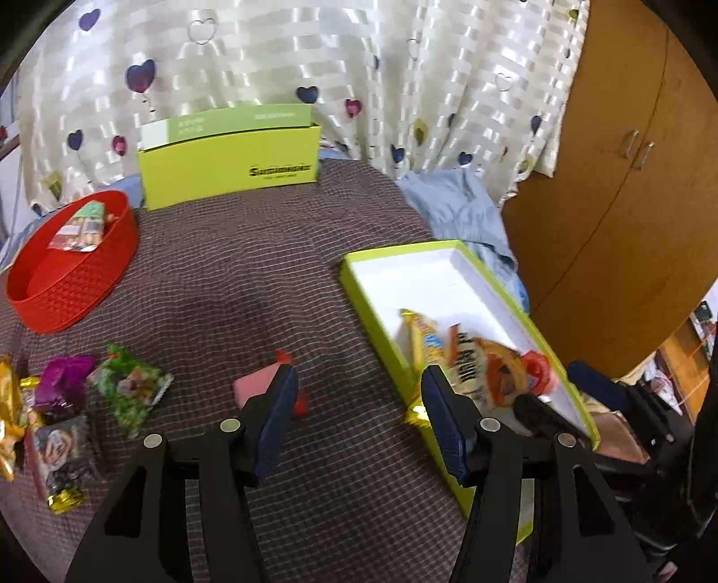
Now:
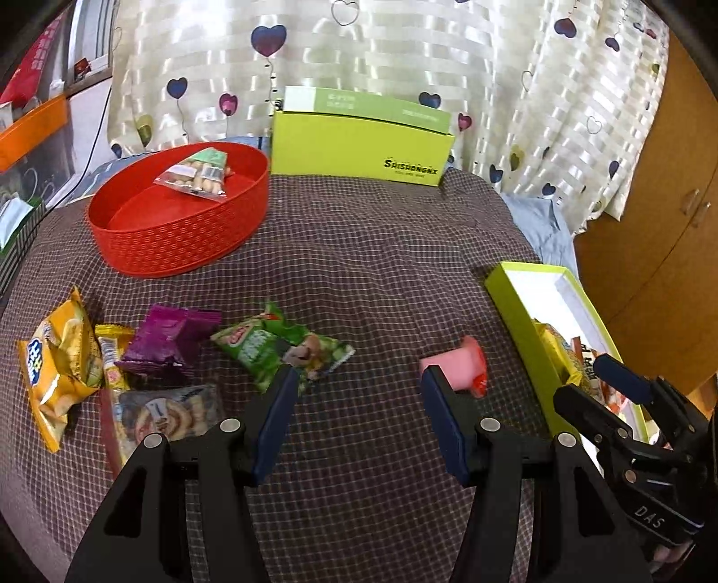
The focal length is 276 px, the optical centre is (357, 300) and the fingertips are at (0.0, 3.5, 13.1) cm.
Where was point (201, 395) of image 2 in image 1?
[77, 425]
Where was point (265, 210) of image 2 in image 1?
[132, 251]
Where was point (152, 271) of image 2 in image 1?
[53, 326]
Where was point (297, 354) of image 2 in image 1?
[126, 386]
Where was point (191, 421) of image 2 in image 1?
[71, 446]
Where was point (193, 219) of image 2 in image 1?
[70, 275]
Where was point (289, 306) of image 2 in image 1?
[140, 341]
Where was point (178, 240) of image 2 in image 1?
[65, 296]
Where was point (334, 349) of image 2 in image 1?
[156, 379]
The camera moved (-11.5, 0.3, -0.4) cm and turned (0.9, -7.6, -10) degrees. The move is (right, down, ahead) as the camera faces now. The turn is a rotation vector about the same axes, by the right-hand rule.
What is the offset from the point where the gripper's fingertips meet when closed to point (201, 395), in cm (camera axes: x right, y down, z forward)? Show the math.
Same point in image 1: (77, 425)
Lens distortion: too large to triangulate
Depth ≈ 13.4 cm
Right of the camera ≈ -9.0 cm
Down from the camera ≈ 5.5 cm
Offset = (right, down, depth) - fingertips = (-9.0, 5.5, 13.4) - (0.0, 3.5, 13.1) = (-9.0, 2.0, 0.3) cm
Between the fingers? no
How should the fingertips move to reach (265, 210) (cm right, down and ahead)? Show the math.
Same point in image 1: (132, 251)
Lens distortion: too large to triangulate
Depth ≈ 27.0 cm
Right of the camera ≈ -9.7 cm
Down from the camera ≈ -9.6 cm
Offset = (right, down, depth) - fingertips = (-9.7, -9.6, 27.0) - (0.0, 3.5, 13.1) = (-9.7, -13.1, 13.9) cm
Between the fingers? no
